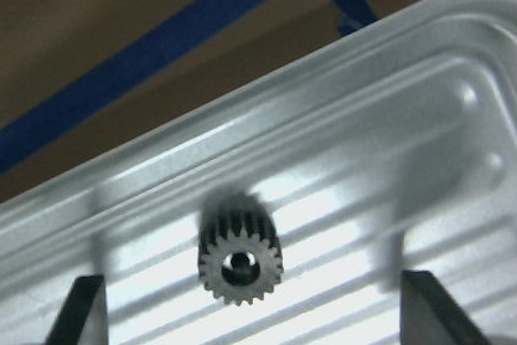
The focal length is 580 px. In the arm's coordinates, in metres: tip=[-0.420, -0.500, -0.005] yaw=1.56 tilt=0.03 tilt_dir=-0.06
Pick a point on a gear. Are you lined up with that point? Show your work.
Gear: pixel (239, 259)
Where the gripper would land: (250, 294)
Error right in the image: about -0.003 m
Error up in the image: about 0.016 m
Image right, in the arm's axes = (cos(yaw), sin(yaw)) = (cos(1.56), sin(1.56)) = (0.011, 1.000)
Image up, in the arm's axes = (-sin(yaw), cos(yaw)) = (-1.000, 0.011)
Move = error right * image right + error up * image up = -0.003 * (0.011, 1.000) + 0.016 * (-1.000, 0.011) = (-0.016, -0.003) m
Target = tip + move = (-0.420, -0.500) + (-0.016, -0.003) = (-0.436, -0.503) m
Distance to move = sqrt((-0.016)^2 + (-0.003)^2) = 0.016 m
Lined up (within 0.02 m)? 0.016 < 0.02, so yes
